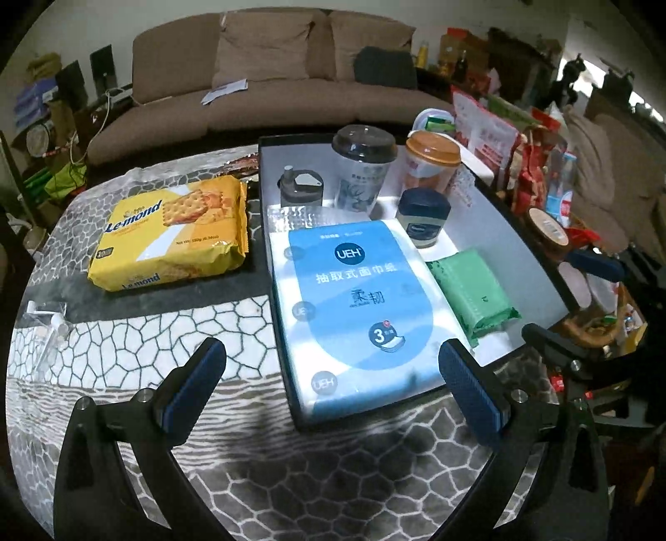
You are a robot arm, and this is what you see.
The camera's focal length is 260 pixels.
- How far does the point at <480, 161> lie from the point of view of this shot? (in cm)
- I'd say 40.0cm.
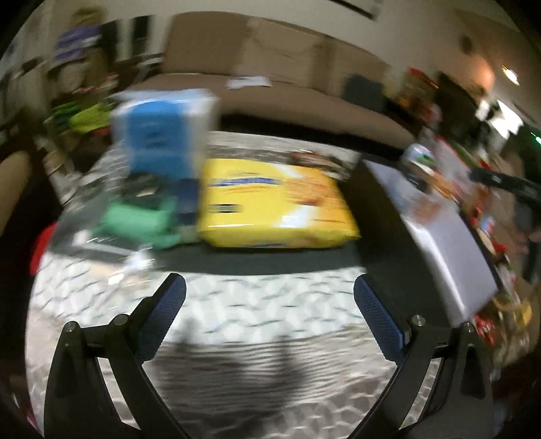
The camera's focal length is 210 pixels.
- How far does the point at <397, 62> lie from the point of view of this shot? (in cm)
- I'd say 136.4cm.
